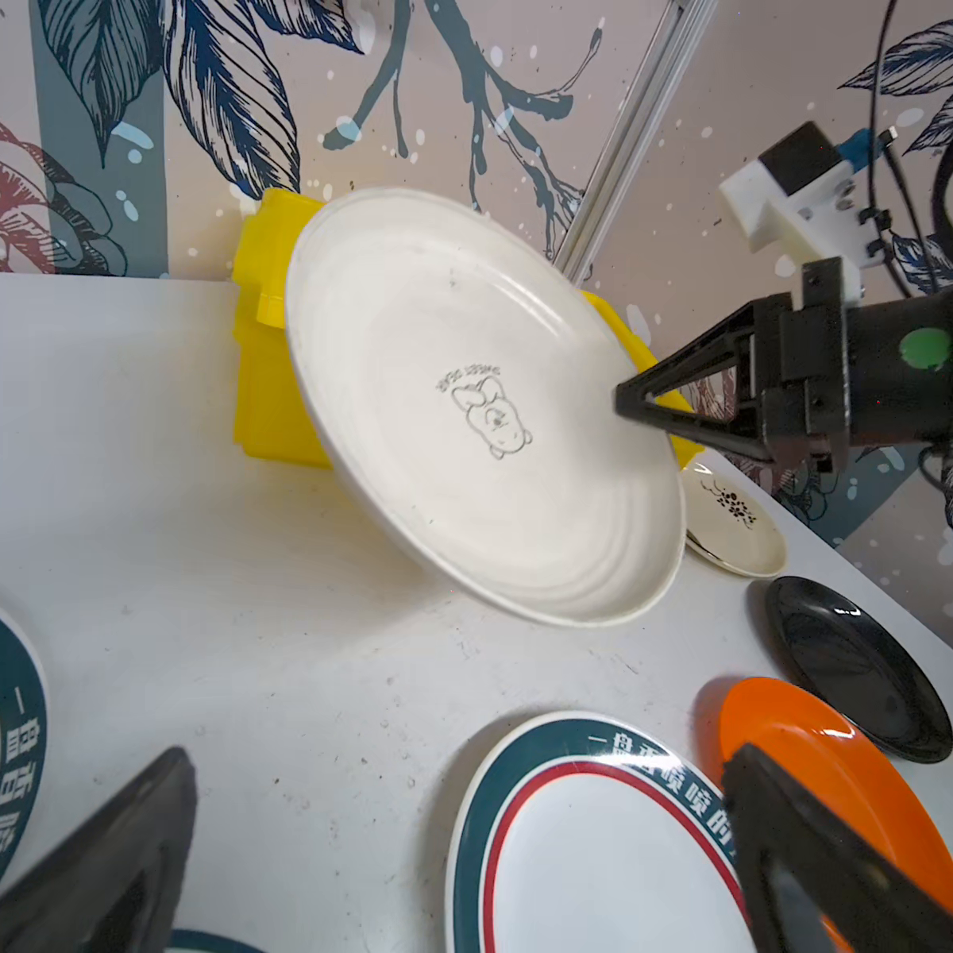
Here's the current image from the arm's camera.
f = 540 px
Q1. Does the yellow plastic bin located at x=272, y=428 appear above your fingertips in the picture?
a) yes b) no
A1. a

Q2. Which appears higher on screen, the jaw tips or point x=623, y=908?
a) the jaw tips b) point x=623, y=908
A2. a

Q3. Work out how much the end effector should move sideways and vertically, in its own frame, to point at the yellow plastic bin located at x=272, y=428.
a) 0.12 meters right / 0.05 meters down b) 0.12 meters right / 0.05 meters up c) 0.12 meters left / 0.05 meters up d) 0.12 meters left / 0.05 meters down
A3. d

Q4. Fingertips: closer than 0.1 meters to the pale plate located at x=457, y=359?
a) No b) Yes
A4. a

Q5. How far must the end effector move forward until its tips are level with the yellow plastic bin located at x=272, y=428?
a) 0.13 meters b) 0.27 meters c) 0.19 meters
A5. b

